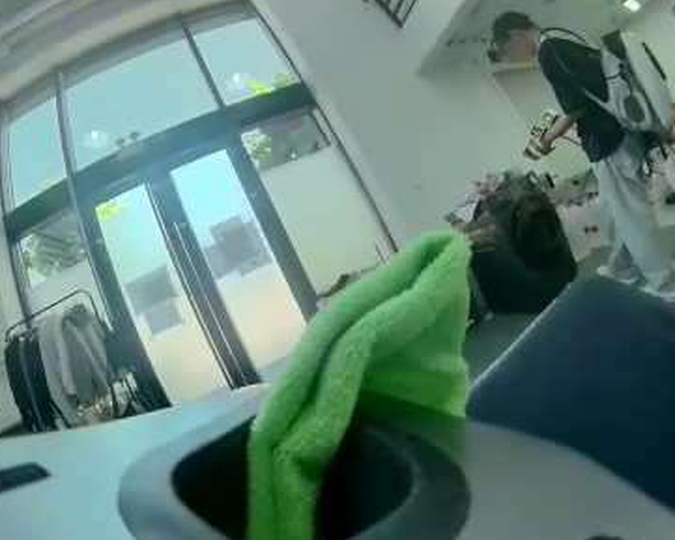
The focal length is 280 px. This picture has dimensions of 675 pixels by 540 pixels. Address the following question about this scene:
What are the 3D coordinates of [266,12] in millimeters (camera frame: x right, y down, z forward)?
(-709, -2862, 2337)

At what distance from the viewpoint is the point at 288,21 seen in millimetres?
2321

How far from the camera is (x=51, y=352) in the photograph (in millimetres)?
1339

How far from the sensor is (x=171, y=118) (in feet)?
7.35

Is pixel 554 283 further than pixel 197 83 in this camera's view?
No

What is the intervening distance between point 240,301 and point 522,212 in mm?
2206

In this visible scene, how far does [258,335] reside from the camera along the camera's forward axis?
2.29 meters

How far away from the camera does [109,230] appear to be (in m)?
2.02

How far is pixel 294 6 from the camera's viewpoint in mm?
2351

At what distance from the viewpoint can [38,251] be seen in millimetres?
1809

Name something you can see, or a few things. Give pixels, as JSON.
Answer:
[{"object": "blue backrest", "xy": [631, 389]}, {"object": "cloth", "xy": [361, 370]}]

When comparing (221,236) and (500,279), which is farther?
(221,236)

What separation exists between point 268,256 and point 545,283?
2083 millimetres

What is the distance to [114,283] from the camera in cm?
200.3

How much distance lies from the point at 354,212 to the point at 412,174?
62.4 cm

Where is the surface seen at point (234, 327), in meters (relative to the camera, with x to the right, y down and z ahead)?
(-0.851, 0.496, 2.240)

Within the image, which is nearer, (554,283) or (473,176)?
(554,283)

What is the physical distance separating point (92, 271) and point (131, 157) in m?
1.12
